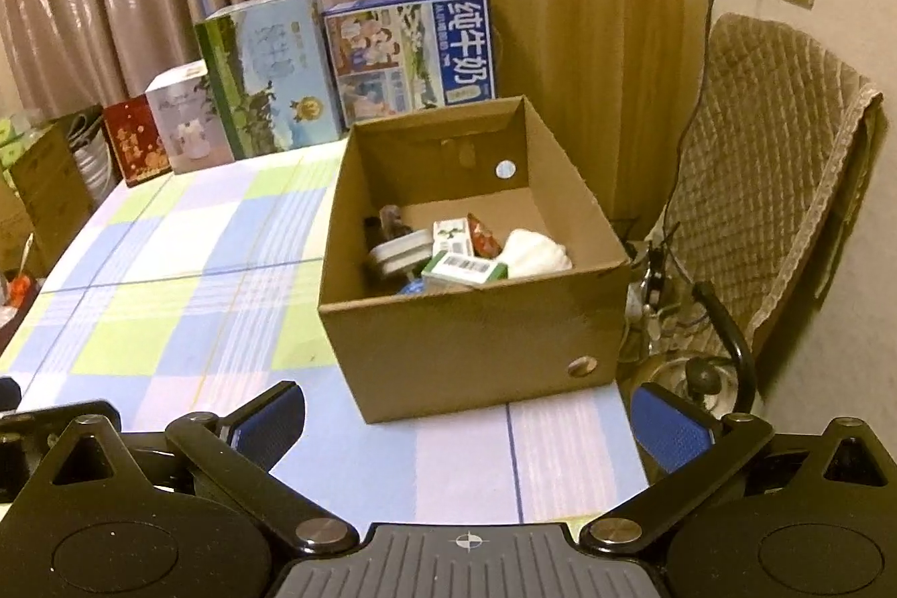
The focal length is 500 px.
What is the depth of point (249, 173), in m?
0.798
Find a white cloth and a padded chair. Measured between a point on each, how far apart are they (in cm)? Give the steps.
White cloth: at (535, 252), depth ≈ 47.5 cm
Padded chair: at (771, 178), depth ≈ 69.2 cm
Difference in the image plane ≈ 44.2 cm
Depth difference = 69.2 - 47.5 = 21.7 cm
Distance = √(difference in the image plane² + depth difference²) = √(44.2² + 21.7²) = 49.2 cm
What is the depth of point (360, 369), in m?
0.358
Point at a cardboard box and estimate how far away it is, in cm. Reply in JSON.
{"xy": [470, 338], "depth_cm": 34.8}
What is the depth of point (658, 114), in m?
1.008
